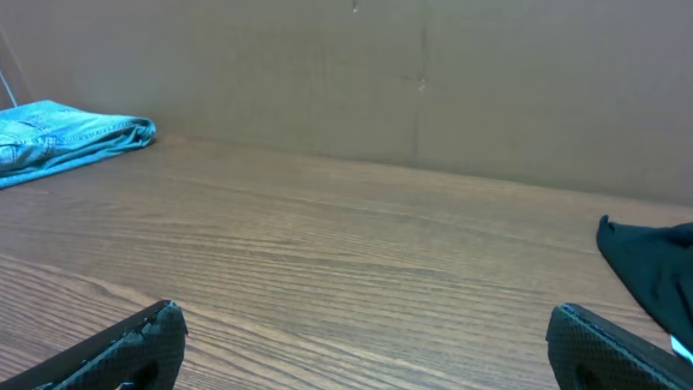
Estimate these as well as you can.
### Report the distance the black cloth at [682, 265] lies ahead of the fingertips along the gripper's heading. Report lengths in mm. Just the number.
252

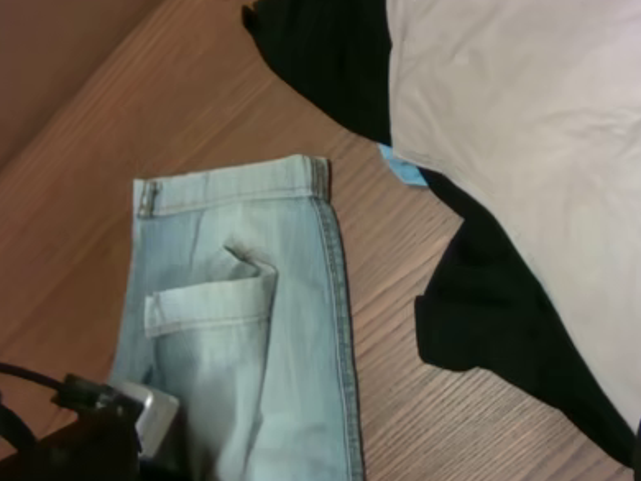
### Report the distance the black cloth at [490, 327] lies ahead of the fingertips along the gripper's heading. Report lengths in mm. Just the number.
221

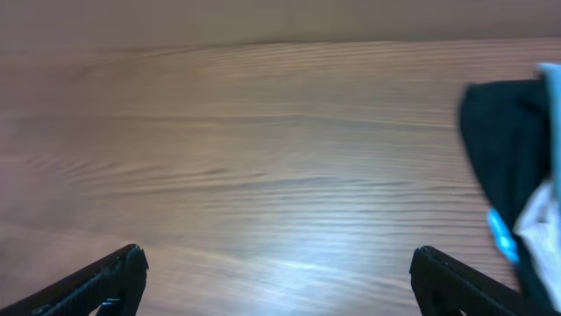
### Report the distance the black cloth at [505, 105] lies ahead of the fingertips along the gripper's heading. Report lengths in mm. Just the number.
316

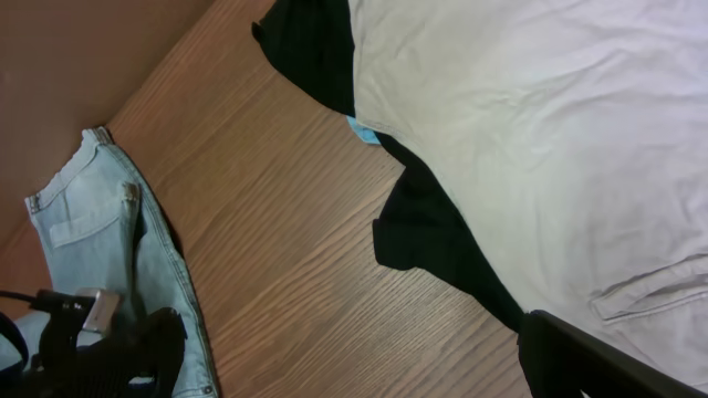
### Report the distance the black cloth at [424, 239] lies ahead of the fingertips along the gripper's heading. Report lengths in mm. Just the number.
224

